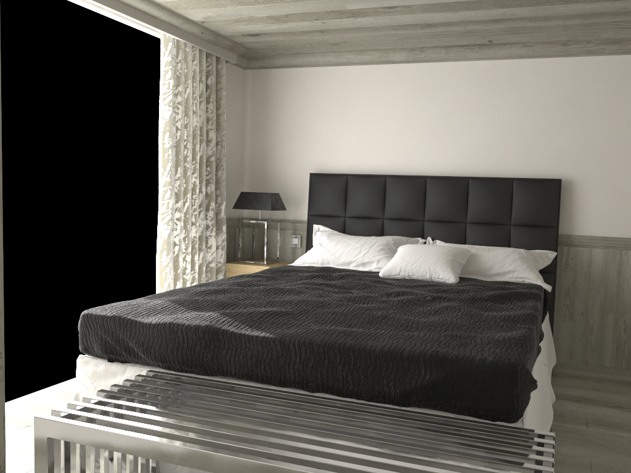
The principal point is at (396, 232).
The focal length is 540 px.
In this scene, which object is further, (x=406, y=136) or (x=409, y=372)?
(x=406, y=136)

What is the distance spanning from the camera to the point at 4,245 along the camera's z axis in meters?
3.41

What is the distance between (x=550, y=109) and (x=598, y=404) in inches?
98.3

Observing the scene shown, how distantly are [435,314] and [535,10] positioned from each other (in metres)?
2.37

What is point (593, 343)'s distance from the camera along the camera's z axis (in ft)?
15.6

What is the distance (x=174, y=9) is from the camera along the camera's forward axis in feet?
13.6

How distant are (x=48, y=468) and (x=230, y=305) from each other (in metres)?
1.17

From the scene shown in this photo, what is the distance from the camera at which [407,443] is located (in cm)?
188

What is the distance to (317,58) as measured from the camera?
529 centimetres

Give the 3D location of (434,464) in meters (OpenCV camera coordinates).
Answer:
(0.12, 0.76, 1.75)

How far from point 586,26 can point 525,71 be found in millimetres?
740

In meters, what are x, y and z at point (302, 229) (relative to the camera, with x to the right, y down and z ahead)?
(-0.96, -0.03, 5.54)

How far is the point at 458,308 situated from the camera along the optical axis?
304 centimetres

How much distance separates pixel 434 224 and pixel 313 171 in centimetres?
139

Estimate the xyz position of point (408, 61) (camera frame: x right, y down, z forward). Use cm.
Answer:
(12, -162, 511)

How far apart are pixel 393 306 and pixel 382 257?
4.99 ft

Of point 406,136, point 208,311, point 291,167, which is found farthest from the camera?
point 291,167

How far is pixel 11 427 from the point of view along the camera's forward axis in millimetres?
3124

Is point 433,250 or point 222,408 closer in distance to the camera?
point 222,408

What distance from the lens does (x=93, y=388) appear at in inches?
106

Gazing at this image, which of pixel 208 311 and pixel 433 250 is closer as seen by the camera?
pixel 208 311

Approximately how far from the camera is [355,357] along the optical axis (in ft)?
7.50

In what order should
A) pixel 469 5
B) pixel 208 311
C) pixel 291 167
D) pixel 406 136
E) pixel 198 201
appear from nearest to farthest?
pixel 208 311 < pixel 469 5 < pixel 198 201 < pixel 406 136 < pixel 291 167
